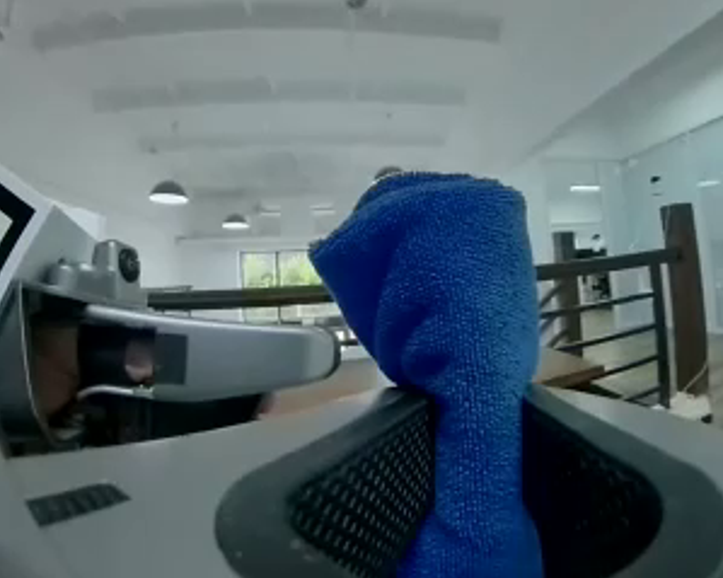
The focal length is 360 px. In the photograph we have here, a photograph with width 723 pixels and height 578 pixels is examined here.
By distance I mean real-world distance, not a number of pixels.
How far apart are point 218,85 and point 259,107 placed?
0.634 m

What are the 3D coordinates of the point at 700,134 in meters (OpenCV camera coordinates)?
(3.579, -1.568, 2.582)

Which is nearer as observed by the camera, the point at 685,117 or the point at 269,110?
the point at 685,117

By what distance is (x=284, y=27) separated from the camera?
330.9cm

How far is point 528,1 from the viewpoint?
104.22 inches

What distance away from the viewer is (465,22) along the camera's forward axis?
327.1 cm

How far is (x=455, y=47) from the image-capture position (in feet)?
11.708

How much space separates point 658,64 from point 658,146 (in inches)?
104.62

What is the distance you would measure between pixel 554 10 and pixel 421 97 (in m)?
2.565

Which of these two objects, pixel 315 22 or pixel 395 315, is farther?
pixel 315 22

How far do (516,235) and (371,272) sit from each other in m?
0.042

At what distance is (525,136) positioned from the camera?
3.143m

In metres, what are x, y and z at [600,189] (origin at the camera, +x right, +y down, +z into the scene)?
(3.116, -1.241, 3.998)

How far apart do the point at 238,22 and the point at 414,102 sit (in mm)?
2527

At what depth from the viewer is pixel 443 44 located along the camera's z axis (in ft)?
11.639

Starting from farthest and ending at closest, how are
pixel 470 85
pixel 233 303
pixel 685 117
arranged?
pixel 470 85 > pixel 685 117 > pixel 233 303

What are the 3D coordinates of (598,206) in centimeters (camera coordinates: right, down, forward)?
(305.7, -100.2, 401.6)

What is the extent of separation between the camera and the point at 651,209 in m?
3.542

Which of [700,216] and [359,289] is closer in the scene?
[359,289]

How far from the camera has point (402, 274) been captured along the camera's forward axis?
10.0cm

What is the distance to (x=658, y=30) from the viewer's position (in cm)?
123.9

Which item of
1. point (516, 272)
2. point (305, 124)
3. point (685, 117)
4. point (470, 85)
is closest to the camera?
point (516, 272)

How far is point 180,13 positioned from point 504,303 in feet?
15.249
